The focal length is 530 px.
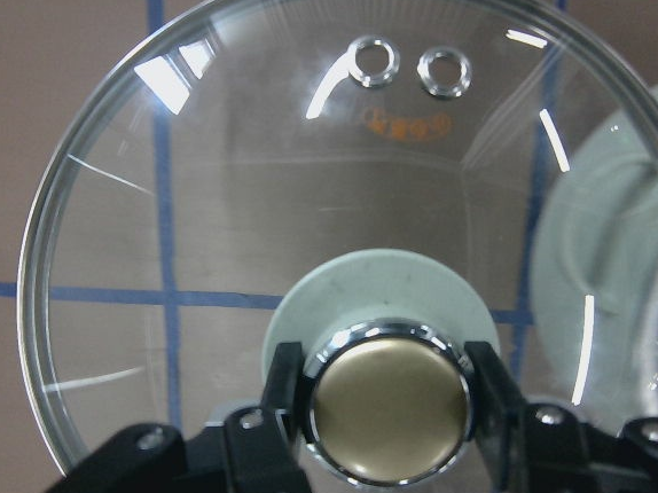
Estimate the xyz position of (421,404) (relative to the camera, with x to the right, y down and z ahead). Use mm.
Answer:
(23, 39, 131)

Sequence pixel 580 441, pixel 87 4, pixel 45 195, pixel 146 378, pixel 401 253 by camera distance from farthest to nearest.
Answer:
1. pixel 146 378
2. pixel 87 4
3. pixel 45 195
4. pixel 401 253
5. pixel 580 441

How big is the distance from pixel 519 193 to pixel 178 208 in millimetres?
207

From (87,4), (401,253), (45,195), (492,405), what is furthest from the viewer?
(87,4)

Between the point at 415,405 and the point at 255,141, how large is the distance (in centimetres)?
22.6

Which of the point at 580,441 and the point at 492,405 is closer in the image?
the point at 580,441

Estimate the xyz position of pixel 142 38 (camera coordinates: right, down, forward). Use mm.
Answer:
(-108, -121, 309)

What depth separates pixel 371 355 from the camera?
13.2 cm

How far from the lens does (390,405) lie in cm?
13.2

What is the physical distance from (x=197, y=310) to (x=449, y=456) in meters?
0.23

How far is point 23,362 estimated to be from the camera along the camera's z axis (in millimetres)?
180

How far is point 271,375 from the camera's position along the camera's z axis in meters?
0.14

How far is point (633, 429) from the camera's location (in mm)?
105

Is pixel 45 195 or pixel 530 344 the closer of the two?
pixel 45 195

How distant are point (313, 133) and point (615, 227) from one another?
0.18 m

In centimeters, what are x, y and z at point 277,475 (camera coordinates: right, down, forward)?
(-0.9, 3.9, 9.1)

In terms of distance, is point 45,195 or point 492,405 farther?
point 45,195

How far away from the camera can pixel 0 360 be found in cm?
34.7

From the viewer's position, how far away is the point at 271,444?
100mm

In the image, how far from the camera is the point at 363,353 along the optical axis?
0.13 metres

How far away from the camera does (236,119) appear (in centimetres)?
31.7

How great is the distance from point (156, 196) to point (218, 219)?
0.04m

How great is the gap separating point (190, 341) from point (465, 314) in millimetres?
229
